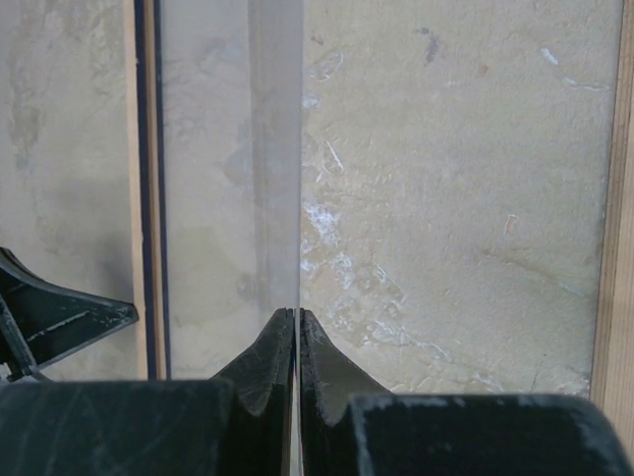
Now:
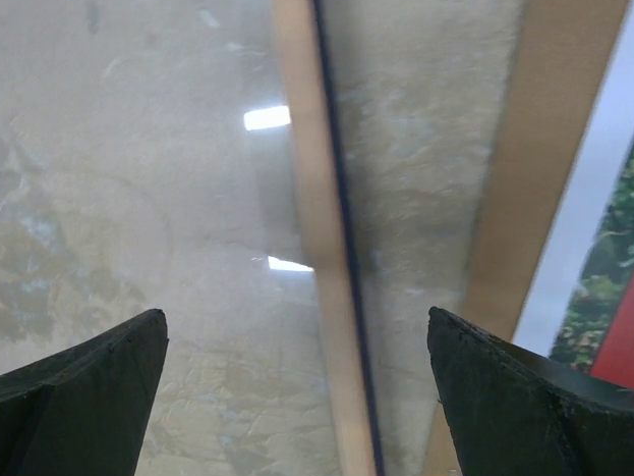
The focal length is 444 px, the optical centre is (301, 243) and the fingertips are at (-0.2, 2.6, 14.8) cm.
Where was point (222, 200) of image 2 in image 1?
[513, 219]
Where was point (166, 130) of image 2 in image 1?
[474, 149]
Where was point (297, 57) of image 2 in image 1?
out of view
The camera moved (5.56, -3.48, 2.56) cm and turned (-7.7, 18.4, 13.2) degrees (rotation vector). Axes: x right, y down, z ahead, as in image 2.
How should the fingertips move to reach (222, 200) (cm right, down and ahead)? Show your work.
In image 1: (513, 219)
Lens distortion: small
Corrected for the turn = (513, 219) rotated by (7.7, -18.4, -13.2) degrees = (343, 134)
Shift in x = 343 - 222 = 121 px
Pixels from centre = 343 - 301 = 42 px
Depth = (focal length * move right - pixels from centre * move ahead) / shift = (444 * 5.56 - 42 * 2.56) / 121 = (2468.64 - 107.52) / 121 = 2361.12 / 121 = 19.5 cm
Right of the camera = (x - centre x) * depth / focal length = (222 - 301) * 19.5 / 444 = -3.5 cm
Down from the camera = (y - centre y) * depth / focal length = (200 - 243) * 19.5 / 444 = -1.9 cm
From the fingertips = (right, down, depth) - fingertips = (-3.5, -1.9, 19.5) - (-0.2, 2.6, 14.8) = (-3.3, -4.5, 4.7) cm
If I closed now, would that point be between the fingertips? no
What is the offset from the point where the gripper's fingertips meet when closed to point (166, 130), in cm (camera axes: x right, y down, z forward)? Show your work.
In image 1: (474, 149)
Lens distortion: small
Corrected for the turn = (474, 149) rotated by (7.7, -18.4, -13.2) degrees = (296, 72)
Shift in x = 296 - 166 = 130 px
Pixels from centre = 296 - 301 = -5 px
Depth = (focal length * move right - pixels from centre * move ahead) / shift = (444 * 5.56 - (-5) * 2.56) / 130 = (2468.64 - (-12.8)) / 130 = 2481.44 / 130 = 19.1 cm
Right of the camera = (x - centre x) * depth / focal length = (166 - 301) * 19.1 / 444 = -5.8 cm
Down from the camera = (y - centre y) * depth / focal length = (130 - 243) * 19.1 / 444 = -4.9 cm
From the fingertips = (right, down, depth) - fingertips = (-5.8, -4.9, 19.1) - (-0.2, 2.6, 14.8) = (-5.6, -7.5, 4.3) cm
If I closed now, would that point be between the fingertips? no
